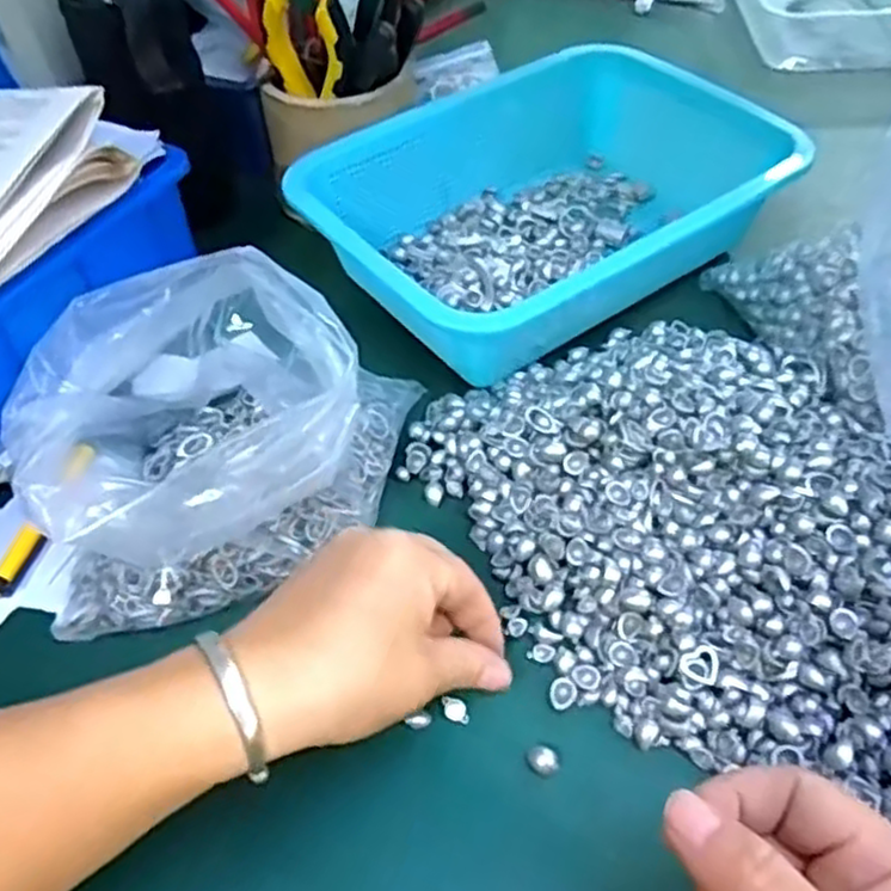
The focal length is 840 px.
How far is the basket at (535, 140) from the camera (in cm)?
50.4
